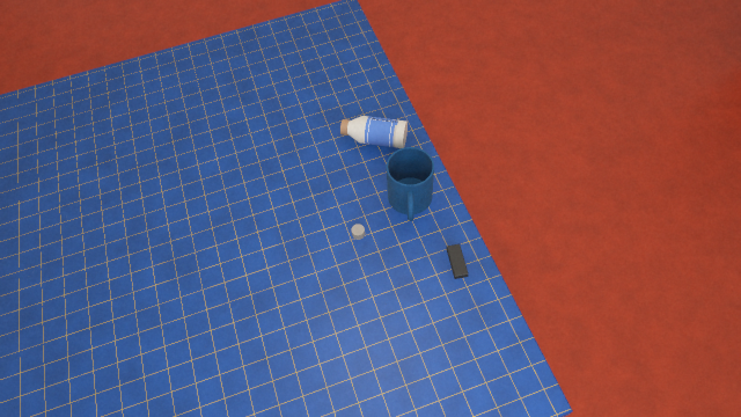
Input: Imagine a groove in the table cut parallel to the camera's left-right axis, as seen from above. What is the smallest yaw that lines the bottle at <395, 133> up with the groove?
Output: 12 degrees
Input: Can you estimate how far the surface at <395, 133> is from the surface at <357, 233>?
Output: 21 cm
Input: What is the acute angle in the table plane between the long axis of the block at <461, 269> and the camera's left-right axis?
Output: 80 degrees
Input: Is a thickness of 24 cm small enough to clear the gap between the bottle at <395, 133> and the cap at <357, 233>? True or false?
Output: false
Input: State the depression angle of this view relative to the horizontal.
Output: 58 degrees
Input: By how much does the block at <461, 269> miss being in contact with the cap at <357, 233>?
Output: 14 cm
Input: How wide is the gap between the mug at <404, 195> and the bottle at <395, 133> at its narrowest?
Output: 6 cm
